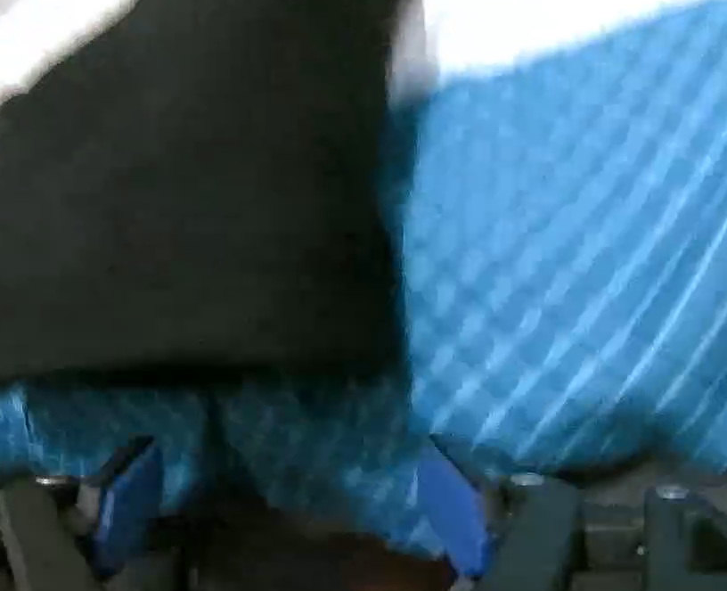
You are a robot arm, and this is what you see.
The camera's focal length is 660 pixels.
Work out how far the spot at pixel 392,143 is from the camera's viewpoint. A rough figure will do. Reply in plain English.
9 inches or so.
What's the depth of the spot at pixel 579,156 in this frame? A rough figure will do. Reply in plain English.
Looks like 7 inches.
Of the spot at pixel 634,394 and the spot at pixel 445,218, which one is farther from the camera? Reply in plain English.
The spot at pixel 445,218, by depth.
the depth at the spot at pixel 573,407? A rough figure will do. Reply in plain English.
About 7 inches from the camera.
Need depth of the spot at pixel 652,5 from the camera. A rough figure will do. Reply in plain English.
The depth is 7 inches.
